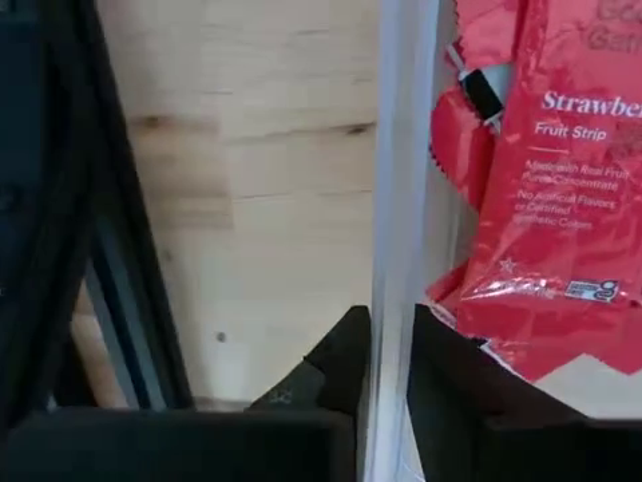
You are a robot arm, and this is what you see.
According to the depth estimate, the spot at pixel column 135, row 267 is 17.4 cm from the camera.
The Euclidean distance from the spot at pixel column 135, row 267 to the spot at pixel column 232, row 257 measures 3.8 cm.
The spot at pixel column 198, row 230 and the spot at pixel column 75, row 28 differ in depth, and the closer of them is the spot at pixel column 75, row 28.
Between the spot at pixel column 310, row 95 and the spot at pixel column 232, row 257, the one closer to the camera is the spot at pixel column 310, row 95.
